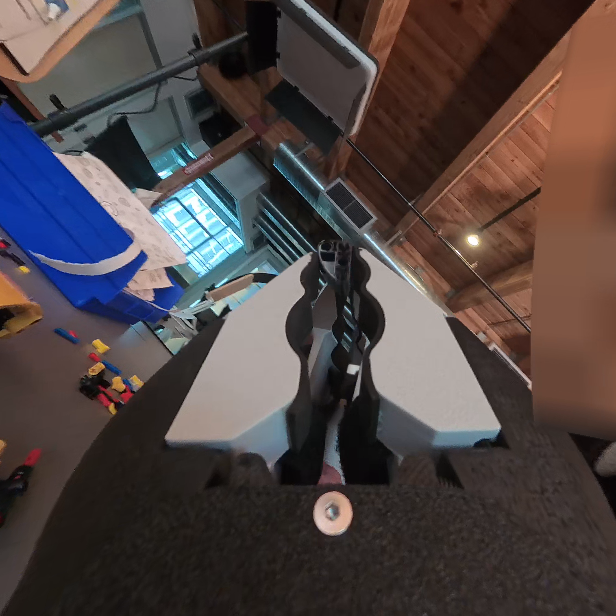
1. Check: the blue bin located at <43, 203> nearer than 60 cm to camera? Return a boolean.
True
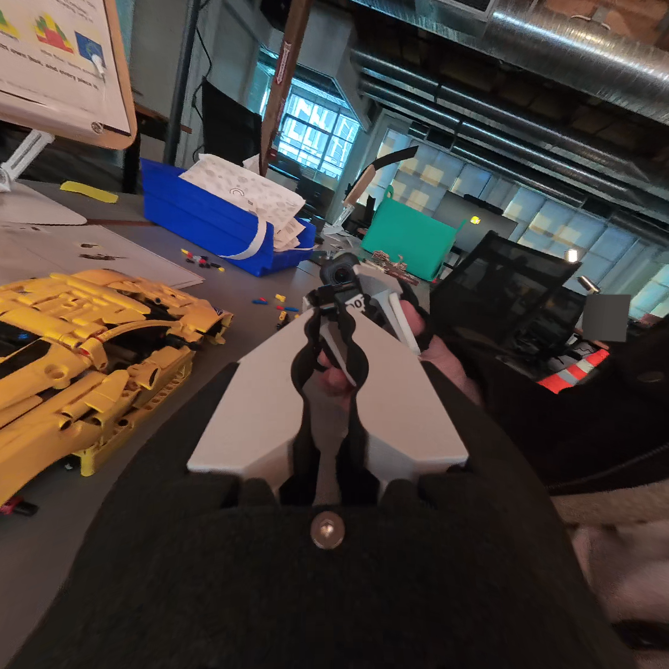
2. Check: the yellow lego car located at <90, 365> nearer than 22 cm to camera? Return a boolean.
True
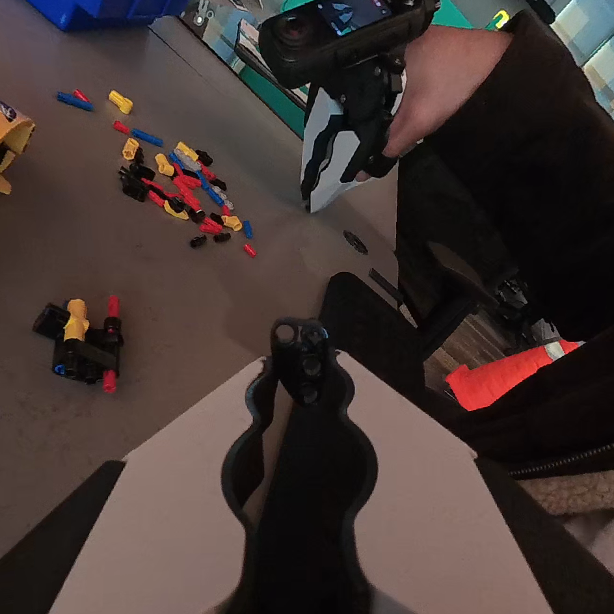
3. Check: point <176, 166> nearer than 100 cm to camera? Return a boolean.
True
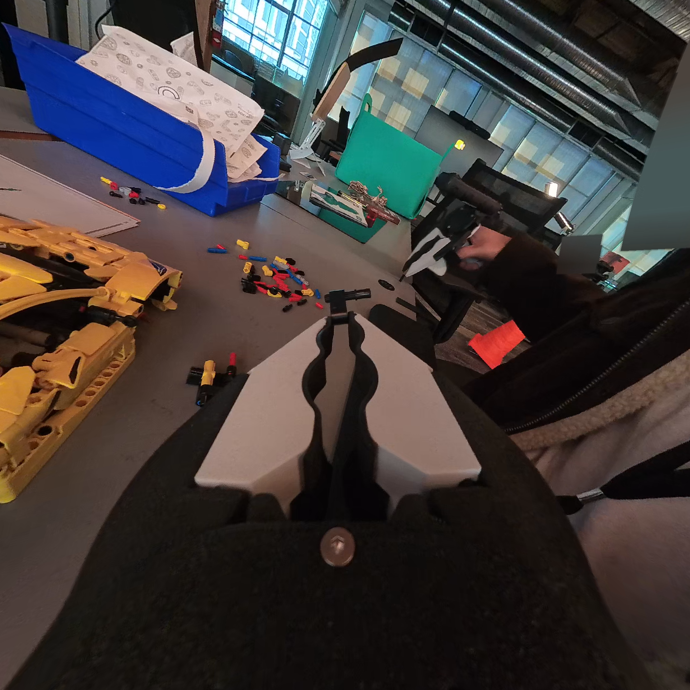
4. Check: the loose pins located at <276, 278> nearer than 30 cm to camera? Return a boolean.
False
